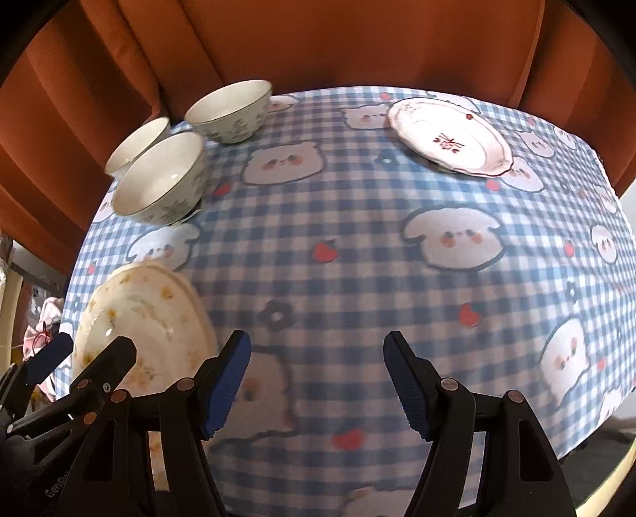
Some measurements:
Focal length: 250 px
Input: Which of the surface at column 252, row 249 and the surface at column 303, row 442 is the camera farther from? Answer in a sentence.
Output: The surface at column 252, row 249 is further.
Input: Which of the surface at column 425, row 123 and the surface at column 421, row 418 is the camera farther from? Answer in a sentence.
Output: The surface at column 425, row 123 is further.
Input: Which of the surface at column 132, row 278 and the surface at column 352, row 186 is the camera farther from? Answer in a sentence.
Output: The surface at column 352, row 186 is further.
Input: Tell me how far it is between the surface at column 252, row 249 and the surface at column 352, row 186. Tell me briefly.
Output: Straight line: 4.9 in.
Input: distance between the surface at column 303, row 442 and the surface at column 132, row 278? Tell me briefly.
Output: About 8.1 in, straight-line.
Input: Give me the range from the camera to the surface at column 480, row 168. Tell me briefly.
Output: About 9.2 in from the camera.
